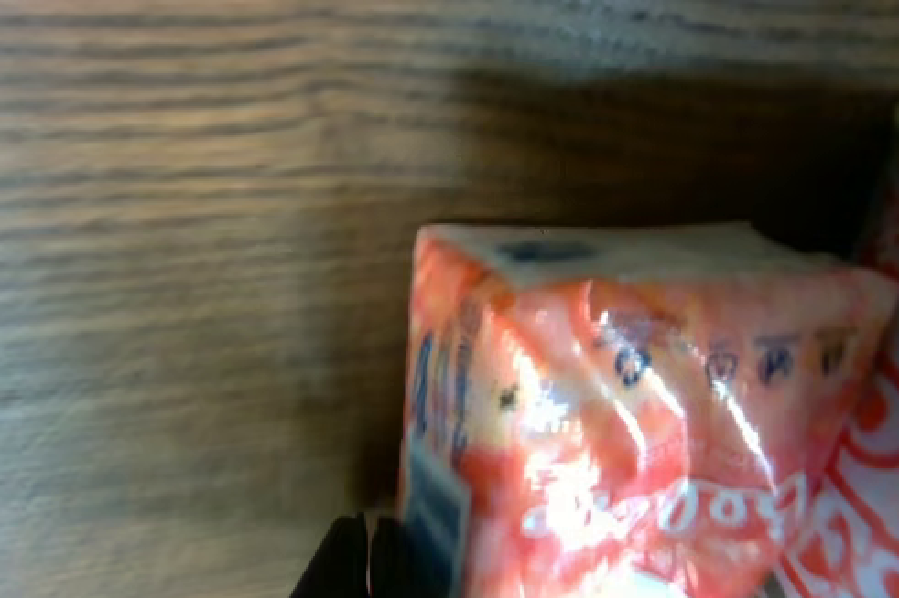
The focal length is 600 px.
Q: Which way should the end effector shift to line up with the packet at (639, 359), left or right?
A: Right.
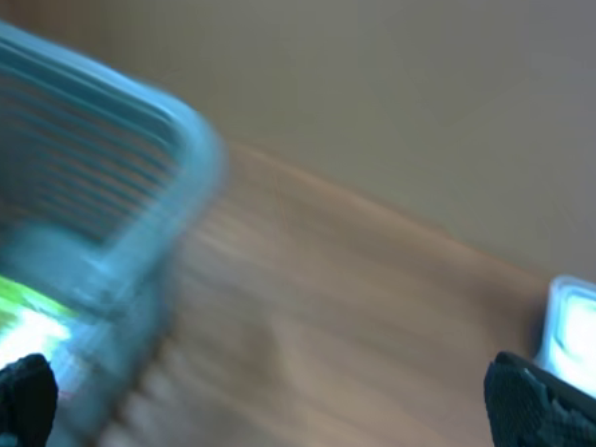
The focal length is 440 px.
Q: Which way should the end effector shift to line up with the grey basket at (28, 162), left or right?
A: Left.
